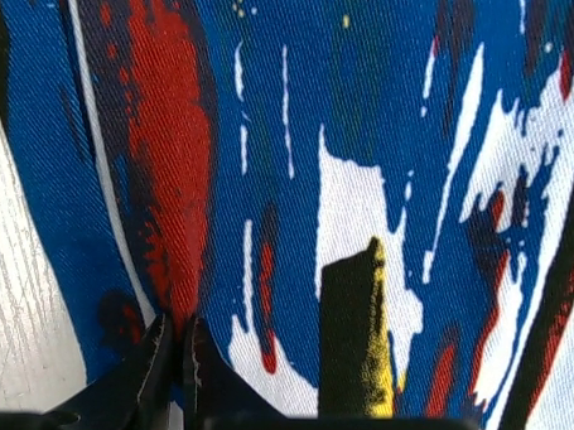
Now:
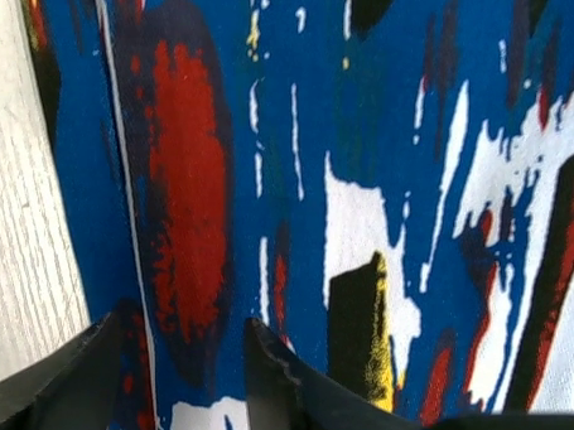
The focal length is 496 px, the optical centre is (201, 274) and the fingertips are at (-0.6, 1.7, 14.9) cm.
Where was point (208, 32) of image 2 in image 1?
out of view
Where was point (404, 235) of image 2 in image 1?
[405, 219]
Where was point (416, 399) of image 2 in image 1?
[418, 402]
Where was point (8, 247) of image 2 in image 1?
out of view
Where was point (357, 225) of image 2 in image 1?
[353, 207]
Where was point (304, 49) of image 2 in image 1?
[298, 3]
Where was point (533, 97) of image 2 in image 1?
[554, 63]
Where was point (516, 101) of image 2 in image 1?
[535, 67]
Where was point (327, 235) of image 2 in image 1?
[319, 218]
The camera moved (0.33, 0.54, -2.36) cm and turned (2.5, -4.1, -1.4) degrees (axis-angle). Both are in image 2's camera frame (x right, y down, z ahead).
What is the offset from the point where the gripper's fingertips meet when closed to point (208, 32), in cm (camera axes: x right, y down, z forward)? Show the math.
Match in image 1: out of view, so can't triangulate
Depth ≈ 14.3 cm
Right of the camera = (x − centre x) × depth / focal length = (208 − 201) × 14.3 / 496 = 0.2 cm
Down from the camera = (y − centre y) × depth / focal length = (32 − 274) × 14.3 / 496 = -7.0 cm
Offset = (right, down, depth) − fingertips = (0.2, -7.0, 14.3) − (-0.6, 1.7, 14.9) = (0.8, -8.7, -0.6) cm
Is that point where the fingertips would close? no
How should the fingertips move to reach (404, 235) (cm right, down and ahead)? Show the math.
Match in image 1: (405, 219)
Lens distortion: small
Without the rotation = (405, 219) rotated by (-2.5, 4.1, 1.4) degrees = (448, 245)
Parallax in x = 448 − 404 = 44 px
Pixels from centre = 448 − 201 = 247 px
Depth = (focal length × move right − pixels from centre × move ahead) / parallax = (496 × 0.33 − 247 × (-2.36)) / 44 = (163.68 − (-582.92)) / 44 = 746.6 / 44 = 17.0 cm
Right of the camera = (x − centre x) × depth / focal length = (404 − 201) × 17.0 / 496 = 7.0 cm
Down from the camera = (y − centre y) × depth / focal length = (235 − 274) × 17.0 / 496 = -1.3 cm
Offset = (right, down, depth) − fingertips = (7.0, -1.3, 17.0) − (-0.6, 1.7, 14.9) = (7.6, -3.0, 2.1) cm
Is that point where the fingertips would close? no
